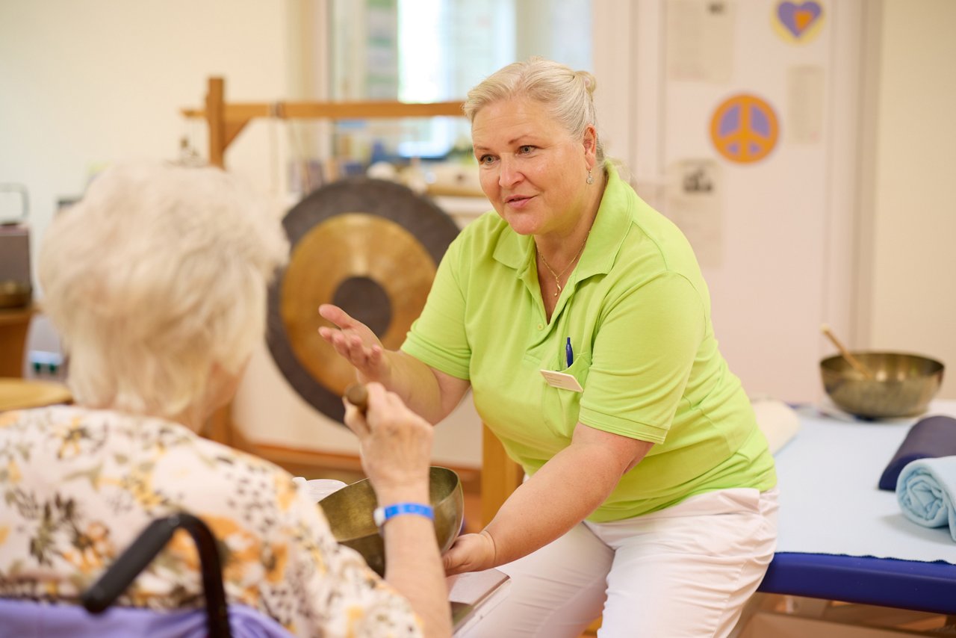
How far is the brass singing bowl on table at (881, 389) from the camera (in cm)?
225.0
